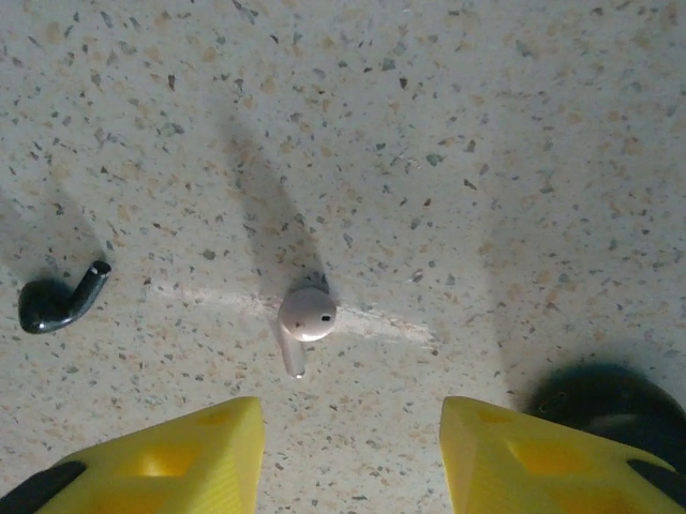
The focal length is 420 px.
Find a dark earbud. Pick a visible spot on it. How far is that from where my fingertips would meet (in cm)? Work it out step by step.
Where the fingertips would meet: pixel (350, 417), depth ≈ 9.3 cm
Dark earbud: pixel (48, 307), depth ≈ 12.7 cm
Forward = object depth - fingertip depth = 12.7 - 9.3 = 3.4 cm
Right of the fingertips ≈ -9.2 cm
Down from the fingertips ≈ -2.0 cm
Straight-line distance = sqrt(forward^2 + right^2 + down^2) = sqrt(3.4^2 + (-9.2)^2 + (-2.0)^2) = 10.0 cm
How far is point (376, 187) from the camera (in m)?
0.116
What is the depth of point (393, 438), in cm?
14.9
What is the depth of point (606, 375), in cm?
13.1
